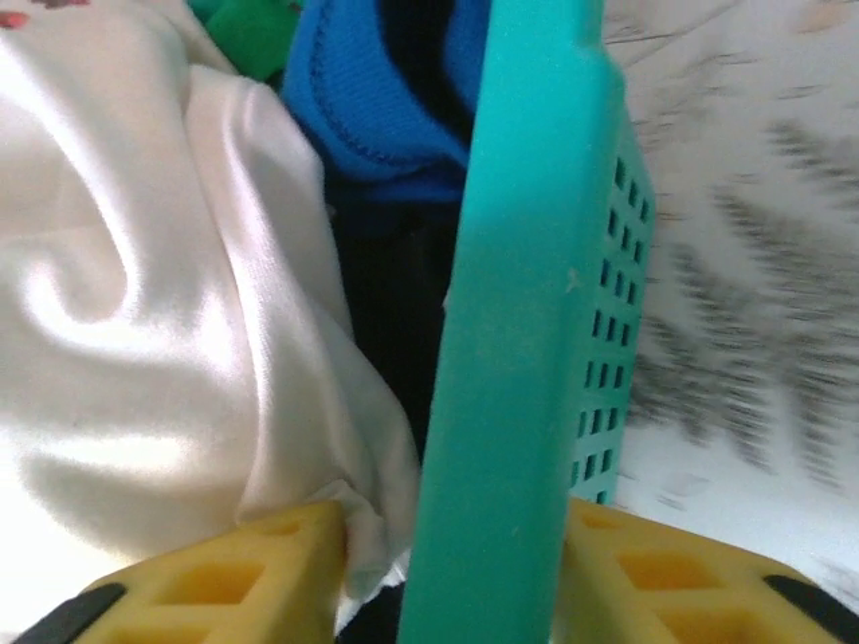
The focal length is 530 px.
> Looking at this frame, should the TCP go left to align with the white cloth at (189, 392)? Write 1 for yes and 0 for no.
1
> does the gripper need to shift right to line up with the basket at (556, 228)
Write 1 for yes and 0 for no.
1
